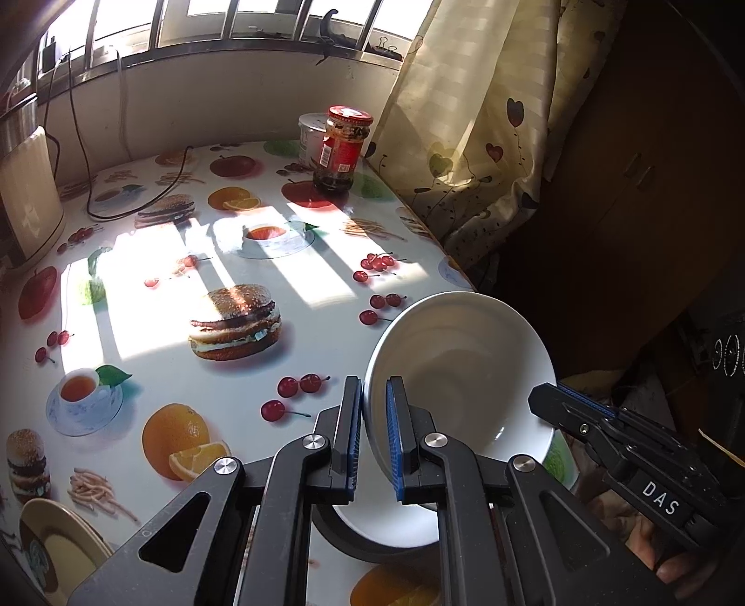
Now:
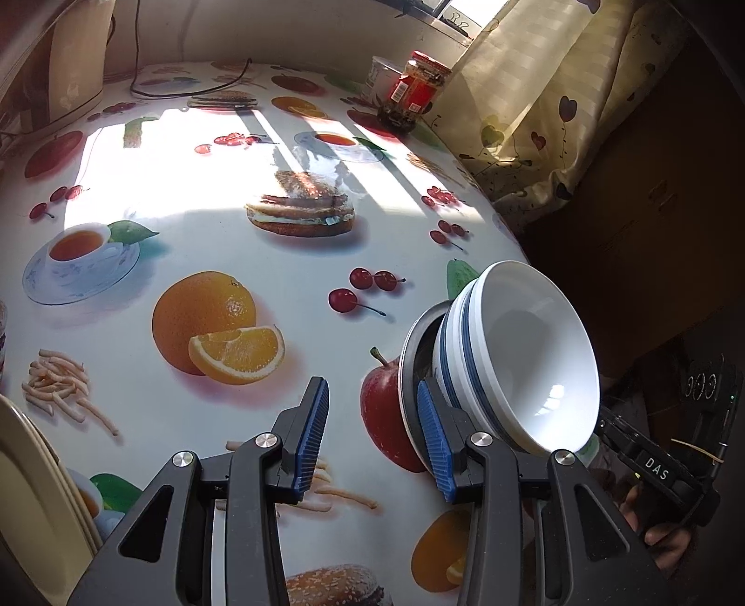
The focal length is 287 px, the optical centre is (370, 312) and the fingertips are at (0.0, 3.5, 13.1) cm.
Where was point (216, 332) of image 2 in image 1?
[185, 449]
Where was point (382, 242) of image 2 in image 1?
[308, 344]
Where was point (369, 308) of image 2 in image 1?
[295, 413]
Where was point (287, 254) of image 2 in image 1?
[226, 378]
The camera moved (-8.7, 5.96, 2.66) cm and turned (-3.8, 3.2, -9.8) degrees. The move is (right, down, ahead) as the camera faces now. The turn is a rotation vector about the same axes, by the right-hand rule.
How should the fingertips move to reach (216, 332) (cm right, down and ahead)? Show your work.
Match in image 1: (185, 449)
Lens distortion: too large to triangulate
Depth by eye ≈ 14.5 cm
Right of the camera ≈ -8.7 cm
Down from the camera ≈ 1.1 cm
Offset = (right, down, depth) - fingertips = (-8.7, 1.1, 14.5) - (0.0, 3.5, 13.1) = (-8.7, -2.4, 1.4) cm
If I closed now, would that point be between the fingertips? no
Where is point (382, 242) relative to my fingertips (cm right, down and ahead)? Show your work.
Match in image 1: (308, 344)
Lens distortion: small
Corrected for the turn = (308, 344) rotated by (3.8, -3.2, 9.8) degrees = (288, 313)
Parallax in x = 288 - 382 = -94 px
Pixels from centre = 288 - 370 = -82 px
Depth = (focal length * move right - pixels from centre * move ahead) / parallax = (287 * (-8.7) - (-82) * 2.66) / (-94) = (-2496.9 - (-218.12)) / (-94) = -2278.78 / (-94) = 24.2 cm
Right of the camera ≈ 1.0 cm
Down from the camera ≈ -6.1 cm
Offset = (right, down, depth) - fingertips = (1.0, -6.1, 24.2) - (0.0, 3.5, 13.1) = (1.0, -9.6, 11.1) cm
If I closed now, would that point be between the fingertips? no
